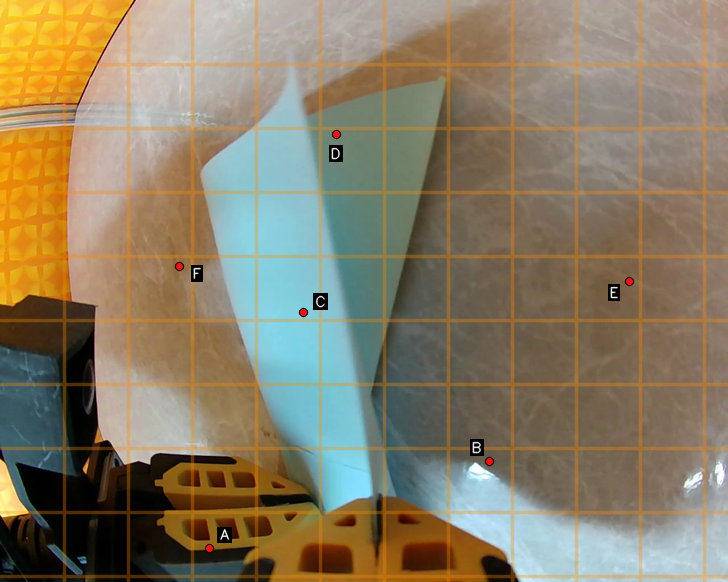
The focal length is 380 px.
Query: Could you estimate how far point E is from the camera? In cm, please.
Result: 6.9 centimeters
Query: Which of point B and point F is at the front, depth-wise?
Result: point B
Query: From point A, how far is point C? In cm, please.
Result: 8.8 centimeters
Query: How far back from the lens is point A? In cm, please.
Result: 9.9 centimeters
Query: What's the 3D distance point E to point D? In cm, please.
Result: 9.1 centimeters
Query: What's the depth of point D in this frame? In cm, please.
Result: 10.8 centimeters
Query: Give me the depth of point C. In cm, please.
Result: 12.3 centimeters
